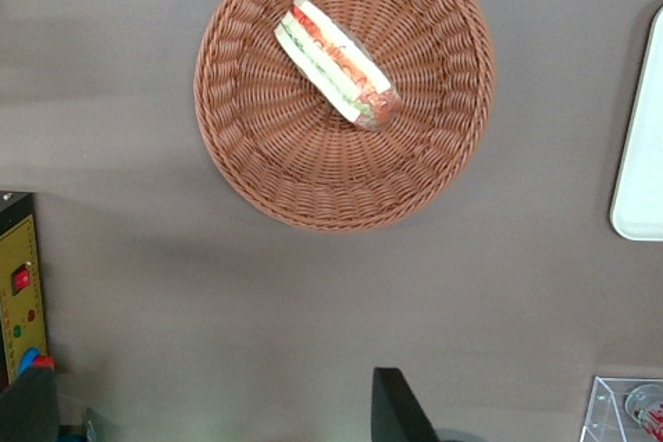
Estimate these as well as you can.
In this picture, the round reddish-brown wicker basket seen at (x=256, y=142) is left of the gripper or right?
right
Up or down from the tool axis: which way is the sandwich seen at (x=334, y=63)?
up
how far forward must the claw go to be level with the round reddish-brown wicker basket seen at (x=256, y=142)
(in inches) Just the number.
17.5
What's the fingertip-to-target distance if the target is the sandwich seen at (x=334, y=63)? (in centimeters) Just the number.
37.3
